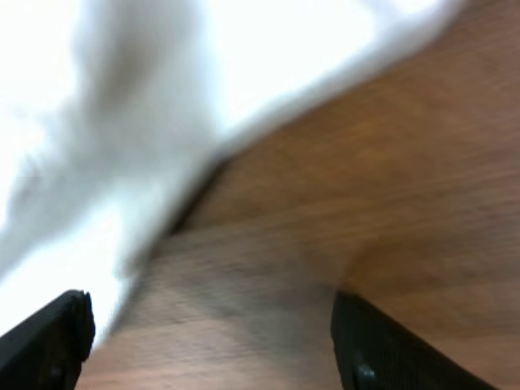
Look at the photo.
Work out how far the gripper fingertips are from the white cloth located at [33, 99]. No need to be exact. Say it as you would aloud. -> Three inches
